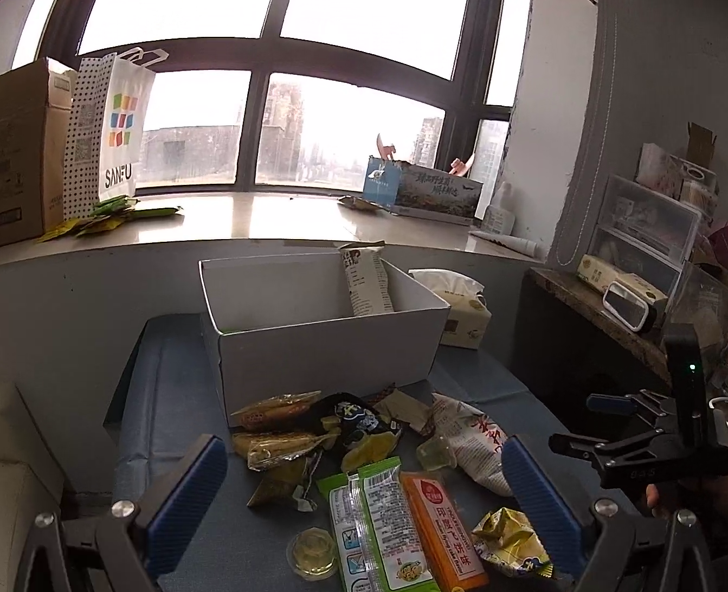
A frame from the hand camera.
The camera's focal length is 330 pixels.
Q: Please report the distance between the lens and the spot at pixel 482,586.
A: About 0.191 metres.
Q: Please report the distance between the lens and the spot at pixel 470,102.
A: About 1.072 metres.
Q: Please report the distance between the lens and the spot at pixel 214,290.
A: About 0.455 metres.
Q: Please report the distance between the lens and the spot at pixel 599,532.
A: About 0.049 metres.
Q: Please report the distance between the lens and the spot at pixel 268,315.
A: About 0.516 metres.
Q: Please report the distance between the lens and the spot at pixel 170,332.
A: About 0.465 metres.
